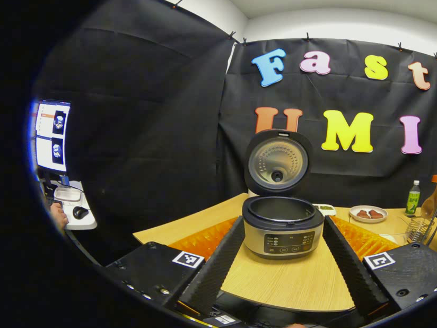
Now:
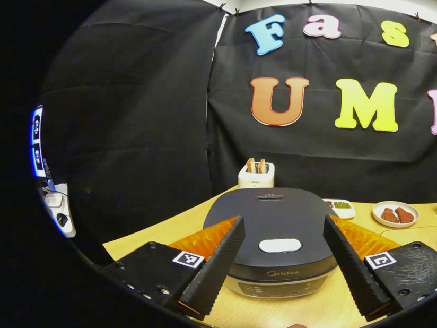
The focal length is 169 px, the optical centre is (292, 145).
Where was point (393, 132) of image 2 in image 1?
[369, 153]
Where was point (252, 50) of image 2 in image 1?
[257, 81]
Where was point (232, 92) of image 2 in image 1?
[239, 117]
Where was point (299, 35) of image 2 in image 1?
[296, 70]
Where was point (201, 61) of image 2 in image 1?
[214, 87]
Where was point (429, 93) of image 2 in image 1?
[401, 119]
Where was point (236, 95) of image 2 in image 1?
[242, 120]
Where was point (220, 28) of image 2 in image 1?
[230, 57]
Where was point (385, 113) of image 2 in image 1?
[362, 138]
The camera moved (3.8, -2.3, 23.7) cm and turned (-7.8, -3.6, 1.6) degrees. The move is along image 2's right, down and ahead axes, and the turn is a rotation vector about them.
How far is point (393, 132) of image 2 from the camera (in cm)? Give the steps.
Same point in image 1: (369, 153)
Lens distortion: too large to triangulate
Depth by eye: about 82.3 cm
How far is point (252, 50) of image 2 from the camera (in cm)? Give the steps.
Same point in image 1: (257, 81)
Lens distortion: too large to triangulate
Depth by eye: about 89.8 cm
